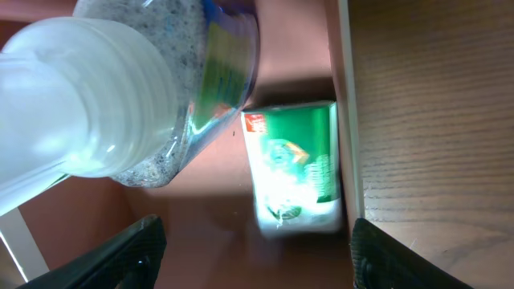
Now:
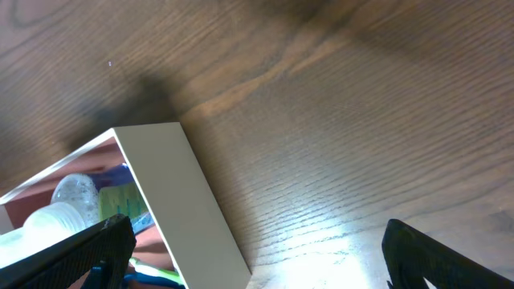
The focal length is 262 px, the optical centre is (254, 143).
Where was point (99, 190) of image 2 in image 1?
[208, 26]
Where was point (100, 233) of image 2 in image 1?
on the gripper
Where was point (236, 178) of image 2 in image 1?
[388, 88]
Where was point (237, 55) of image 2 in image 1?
out of view
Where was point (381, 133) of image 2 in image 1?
out of view
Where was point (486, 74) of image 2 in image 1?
out of view
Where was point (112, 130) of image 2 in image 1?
out of view
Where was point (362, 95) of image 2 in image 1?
out of view
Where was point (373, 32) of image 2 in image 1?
out of view
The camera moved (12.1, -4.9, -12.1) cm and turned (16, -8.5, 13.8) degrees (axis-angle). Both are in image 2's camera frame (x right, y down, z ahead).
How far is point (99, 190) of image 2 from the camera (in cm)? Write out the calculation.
In image 1: (208, 26)
Lens distortion: small
Without the rotation = (208, 26) rotated by (-16, 8.5, -13.8) degrees = (233, 115)
Disparity in x = 233 − 99 = 134 px
Pixels from centre = 233 − 254 = -21 px
Depth = (focal length × move right − pixels from centre × move ahead) ÷ disparity = (262 × 12.1 − (-21) × (-12.1)) ÷ 134 = (3170.2 − 254.1) ÷ 134 = 2916.1 ÷ 134 = 21.8 cm
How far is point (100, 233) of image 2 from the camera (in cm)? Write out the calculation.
In image 1: it moves with the camera, so can't triangulate
Depth ≈ 7.7 cm
